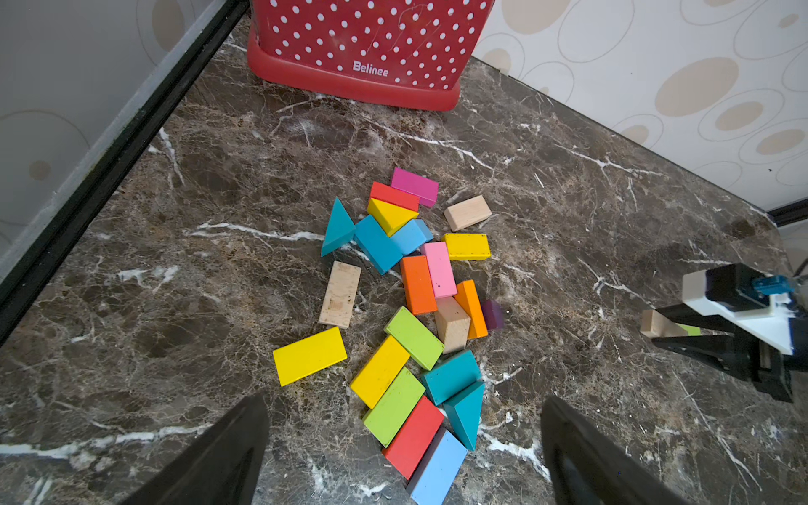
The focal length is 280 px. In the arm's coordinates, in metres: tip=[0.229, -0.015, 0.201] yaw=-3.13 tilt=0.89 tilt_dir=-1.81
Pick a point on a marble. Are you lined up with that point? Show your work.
Marble: pixel (189, 283)
Going straight down, the gripper lands at: (339, 386)
Offset right in the picture ≈ -0.144 m
Offset up in the picture ≈ 0.084 m
Picture right, in the arm's axes = (cos(yaw), sin(yaw)) = (cos(-3.13), sin(-3.13)) = (-1.000, -0.012)
Picture up, in the arm's axes = (-sin(yaw), cos(yaw)) = (0.012, -1.000)
Move = offset right × picture right + offset up × picture up = -0.144 × (-1.000, -0.012) + 0.084 × (0.012, -1.000) = (0.145, -0.082) m
Goal = tip + move = (0.229, -0.015) + (0.145, -0.082) = (0.374, -0.097) m
Distance to move = √(0.145² + (-0.082)²) = 0.167 m
Lined up (within 0.02 m)? 0.167 ≥ 0.02, so no
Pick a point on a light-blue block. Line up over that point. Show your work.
Light-blue block: pixel (439, 467)
Going straight down, the gripper lands at: (339, 386)
Offset right in the picture ≈ 0.094 m
Offset up in the picture ≈ -0.065 m
Picture right, in the arm's axes = (cos(yaw), sin(yaw)) = (cos(-3.13), sin(-3.13)) = (-1.000, -0.012)
Picture up, in the arm's axes = (-sin(yaw), cos(yaw)) = (0.012, -1.000)
Move = offset right × picture right + offset up × picture up = 0.094 × (-1.000, -0.012) + (-0.065) × (0.012, -1.000) = (-0.095, 0.064) m
Goal = tip + move = (0.229, -0.015) + (-0.095, 0.064) = (0.134, 0.049) m
Distance to move = √((-0.095)² + 0.064²) = 0.115 m
Already lined up (within 0.02 m)? 0.115 ≥ 0.02, so no
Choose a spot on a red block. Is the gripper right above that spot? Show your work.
Red block: pixel (405, 451)
Going straight down, the gripper lands at: (339, 386)
Offset right in the picture ≈ 0.061 m
Offset up in the picture ≈ -0.051 m
Picture right, in the arm's axes = (cos(yaw), sin(yaw)) = (cos(-3.13), sin(-3.13)) = (-1.000, -0.012)
Picture up, in the arm's axes = (-sin(yaw), cos(yaw)) = (0.012, -1.000)
Move = offset right × picture right + offset up × picture up = 0.061 × (-1.000, -0.012) + (-0.051) × (0.012, -1.000) = (-0.062, 0.050) m
Goal = tip + move = (0.229, -0.015) + (-0.062, 0.050) = (0.167, 0.035) m
Distance to move = √((-0.062)² + 0.050²) = 0.080 m
Lined up (within 0.02 m)? 0.080 ≥ 0.02, so no
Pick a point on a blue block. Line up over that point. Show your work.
Blue block: pixel (455, 374)
Going straight down, the gripper lands at: (339, 386)
Offset right in the picture ≈ 0.117 m
Offset up in the picture ≈ 0.010 m
Picture right, in the arm's axes = (cos(yaw), sin(yaw)) = (cos(-3.13), sin(-3.13)) = (-1.000, -0.012)
Picture up, in the arm's axes = (-sin(yaw), cos(yaw)) = (0.012, -1.000)
Move = offset right × picture right + offset up × picture up = 0.117 × (-1.000, -0.012) + 0.010 × (0.012, -1.000) = (-0.117, -0.011) m
Goal = tip + move = (0.229, -0.015) + (-0.117, -0.011) = (0.112, -0.026) m
Distance to move = √((-0.117)² + (-0.011)²) = 0.118 m
Already lined up (within 0.02 m)? 0.118 ≥ 0.02, so no
